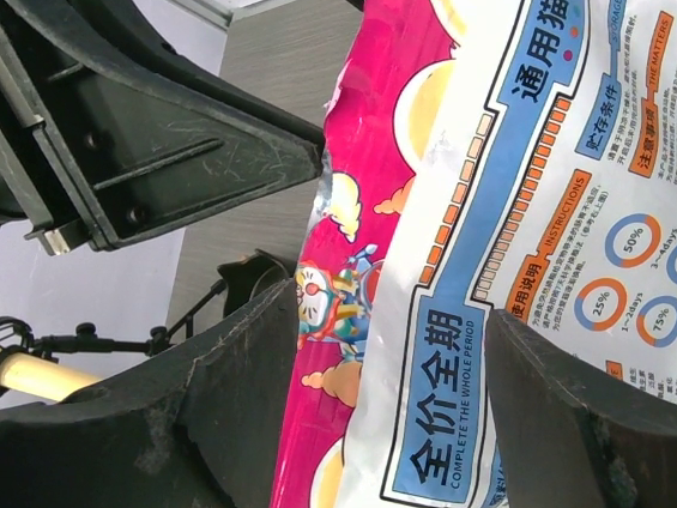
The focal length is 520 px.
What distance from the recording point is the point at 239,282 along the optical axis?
0.635 meters

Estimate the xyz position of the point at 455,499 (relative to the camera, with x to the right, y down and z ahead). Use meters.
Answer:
(0.041, 0.086, 0.177)

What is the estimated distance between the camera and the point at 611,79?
0.602 ft

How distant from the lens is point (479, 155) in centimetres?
17.6

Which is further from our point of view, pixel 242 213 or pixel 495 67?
pixel 242 213

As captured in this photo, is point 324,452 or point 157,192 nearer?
point 324,452

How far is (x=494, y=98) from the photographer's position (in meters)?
0.174

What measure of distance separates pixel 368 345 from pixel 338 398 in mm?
20

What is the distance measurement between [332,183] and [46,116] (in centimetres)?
9.8

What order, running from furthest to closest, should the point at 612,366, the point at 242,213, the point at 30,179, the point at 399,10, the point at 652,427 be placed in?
the point at 242,213 → the point at 612,366 → the point at 30,179 → the point at 399,10 → the point at 652,427

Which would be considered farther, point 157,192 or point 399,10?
point 157,192

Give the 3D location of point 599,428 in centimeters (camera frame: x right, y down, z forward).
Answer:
(3.6, 2.4, 6.8)

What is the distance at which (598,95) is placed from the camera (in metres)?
0.183

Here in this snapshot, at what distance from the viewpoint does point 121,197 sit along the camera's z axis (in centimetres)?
19.9

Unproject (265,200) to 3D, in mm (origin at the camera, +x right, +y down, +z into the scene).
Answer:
(-95, -71, 707)

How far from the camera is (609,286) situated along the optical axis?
8.08 inches

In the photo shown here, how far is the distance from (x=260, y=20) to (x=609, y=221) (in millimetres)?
725

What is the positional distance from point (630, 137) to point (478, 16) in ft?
0.258

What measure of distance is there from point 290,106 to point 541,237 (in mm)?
569

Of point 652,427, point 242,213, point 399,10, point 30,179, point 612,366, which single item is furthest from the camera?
point 242,213

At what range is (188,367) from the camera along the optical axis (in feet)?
0.323

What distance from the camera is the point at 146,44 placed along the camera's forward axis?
204 millimetres

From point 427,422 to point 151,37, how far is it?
18.0 centimetres
